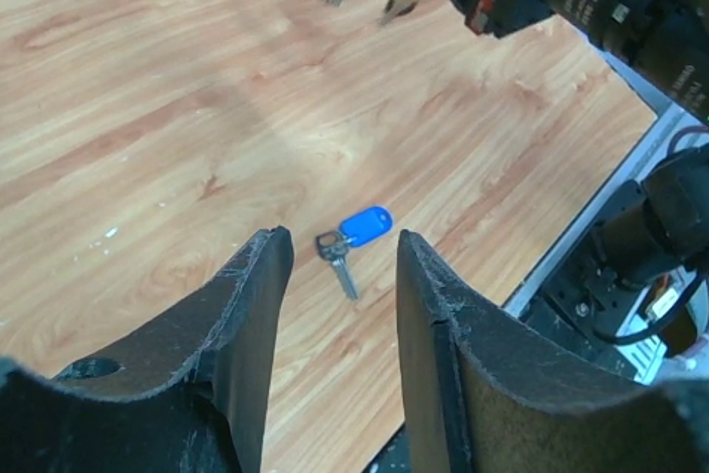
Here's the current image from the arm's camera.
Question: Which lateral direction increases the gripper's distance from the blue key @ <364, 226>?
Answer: left

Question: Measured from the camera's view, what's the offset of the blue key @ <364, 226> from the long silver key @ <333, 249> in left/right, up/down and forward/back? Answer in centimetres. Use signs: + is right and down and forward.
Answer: [+2.3, -1.4, +2.0]

